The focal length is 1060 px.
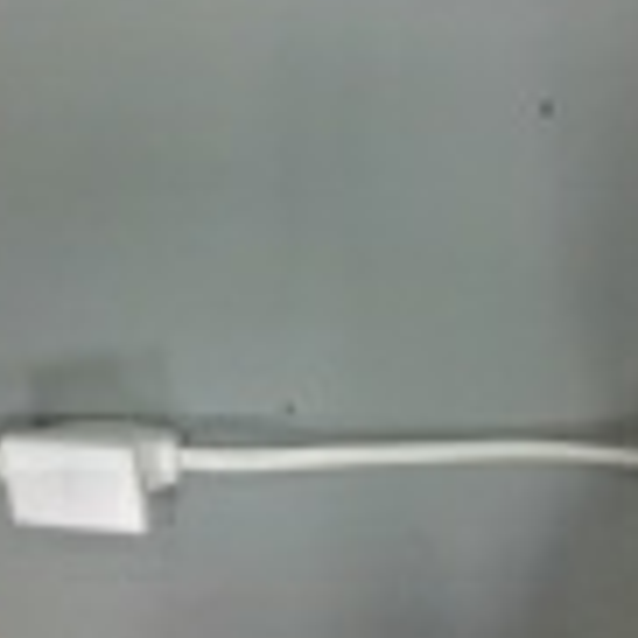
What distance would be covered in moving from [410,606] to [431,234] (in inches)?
5.28

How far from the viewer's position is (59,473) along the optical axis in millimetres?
328

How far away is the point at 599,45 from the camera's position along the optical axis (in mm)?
302

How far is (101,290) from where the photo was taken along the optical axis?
0.33 m

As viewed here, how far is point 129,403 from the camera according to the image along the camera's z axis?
34.2 centimetres

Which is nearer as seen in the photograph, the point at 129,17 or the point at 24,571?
the point at 129,17

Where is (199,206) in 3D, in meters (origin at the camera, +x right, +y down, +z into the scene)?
(-0.036, -0.033, 0.321)

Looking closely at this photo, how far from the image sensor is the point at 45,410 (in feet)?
1.13

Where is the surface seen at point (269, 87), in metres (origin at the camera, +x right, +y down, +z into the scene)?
(-0.014, -0.066, 0.308)

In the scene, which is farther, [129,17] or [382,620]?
[382,620]

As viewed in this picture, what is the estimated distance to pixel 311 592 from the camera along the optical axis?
1.202 feet

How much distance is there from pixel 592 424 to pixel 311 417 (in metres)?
0.09

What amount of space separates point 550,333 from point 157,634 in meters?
0.17

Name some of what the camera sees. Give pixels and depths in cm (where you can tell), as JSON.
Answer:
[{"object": "white cable", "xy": [459, 459]}, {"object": "small white connector block", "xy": [80, 480], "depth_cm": 32.7}]

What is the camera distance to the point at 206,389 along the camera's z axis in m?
0.34

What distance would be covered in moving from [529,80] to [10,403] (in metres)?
0.19

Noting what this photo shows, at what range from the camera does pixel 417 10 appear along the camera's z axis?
300 mm
